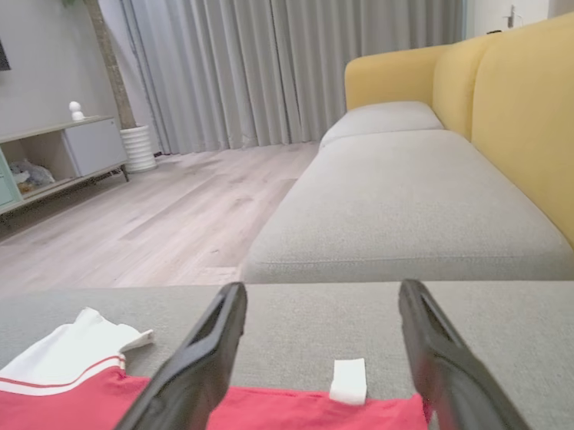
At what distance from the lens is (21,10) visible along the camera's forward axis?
272.9 centimetres

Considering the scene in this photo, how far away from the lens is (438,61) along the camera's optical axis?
2418 millimetres

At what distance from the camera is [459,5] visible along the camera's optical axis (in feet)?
10.43

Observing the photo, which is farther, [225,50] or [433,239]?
[225,50]

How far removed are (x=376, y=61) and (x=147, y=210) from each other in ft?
6.07

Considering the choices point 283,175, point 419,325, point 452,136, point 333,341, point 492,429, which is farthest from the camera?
point 283,175

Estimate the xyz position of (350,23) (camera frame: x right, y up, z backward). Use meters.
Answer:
(0.548, 1.619, -3.397)

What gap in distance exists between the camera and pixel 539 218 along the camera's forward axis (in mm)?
617

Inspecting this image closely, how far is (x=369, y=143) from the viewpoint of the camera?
1.34 meters

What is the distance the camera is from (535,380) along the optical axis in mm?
257

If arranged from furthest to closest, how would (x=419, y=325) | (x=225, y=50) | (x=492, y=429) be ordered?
(x=225, y=50), (x=419, y=325), (x=492, y=429)

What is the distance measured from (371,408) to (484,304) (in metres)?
0.19

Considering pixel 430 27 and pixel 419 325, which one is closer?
pixel 419 325

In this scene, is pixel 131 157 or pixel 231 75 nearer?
pixel 131 157

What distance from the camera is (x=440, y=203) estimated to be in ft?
2.27

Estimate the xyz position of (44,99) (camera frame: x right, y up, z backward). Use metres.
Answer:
(-1.667, 0.787, -2.827)

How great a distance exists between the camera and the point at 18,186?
7.817ft

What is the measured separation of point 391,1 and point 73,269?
10.260 ft

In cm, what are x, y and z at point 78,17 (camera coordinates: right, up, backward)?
(-159.9, 151.6, -321.0)

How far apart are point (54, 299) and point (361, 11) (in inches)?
136.68

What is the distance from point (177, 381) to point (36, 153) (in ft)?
10.10

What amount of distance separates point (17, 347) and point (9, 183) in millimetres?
2131

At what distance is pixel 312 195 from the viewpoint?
0.87 metres
